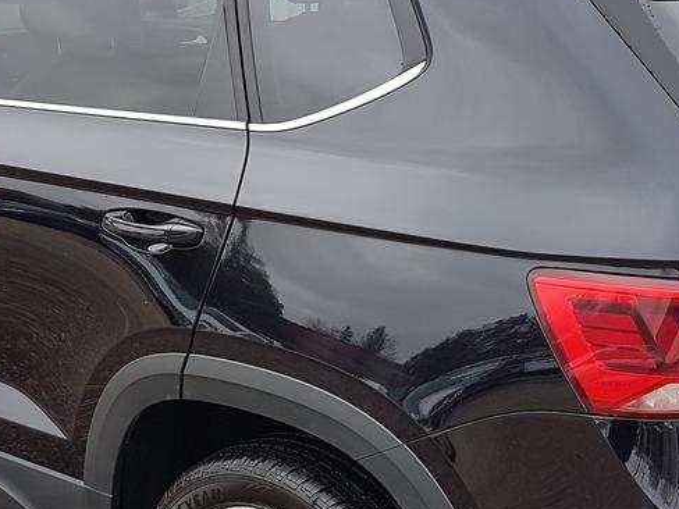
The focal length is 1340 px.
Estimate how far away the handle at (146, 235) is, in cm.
209.0
